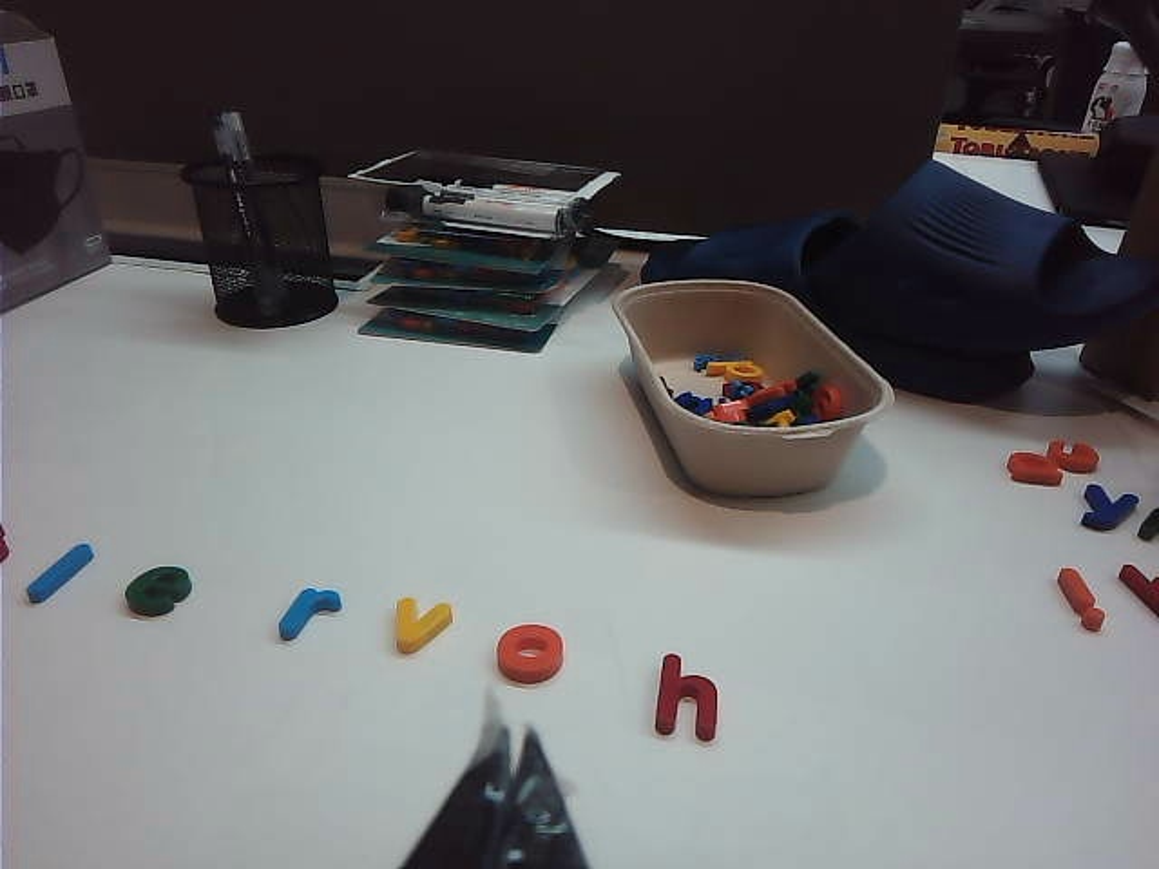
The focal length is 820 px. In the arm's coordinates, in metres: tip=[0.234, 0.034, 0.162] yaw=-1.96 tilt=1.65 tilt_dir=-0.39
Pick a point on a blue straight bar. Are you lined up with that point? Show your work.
Blue straight bar: at (58, 572)
Spot straight below the gripper: below the picture
Gap right in the picture ≈ -0.208 m
Gap up in the picture ≈ 0.202 m
Picture right, in the arm's axes = (cos(yaw), sin(yaw)) = (cos(-1.96), sin(-1.96)) = (-0.379, -0.925)
Picture up, in the arm's axes = (-sin(yaw), cos(yaw)) = (0.925, -0.379)
Move = gap right × picture right + gap up × picture up = -0.208 × (-0.379, -0.925) + 0.202 × (0.925, -0.379) = (0.266, 0.116) m
Target = tip + move = (0.234, 0.034) + (0.266, 0.116) = (0.500, 0.150) m
Distance to move = √(0.266² + 0.116²) = 0.290 m
Lined up (within 0.02 m)? 0.290 ≥ 0.02, so no
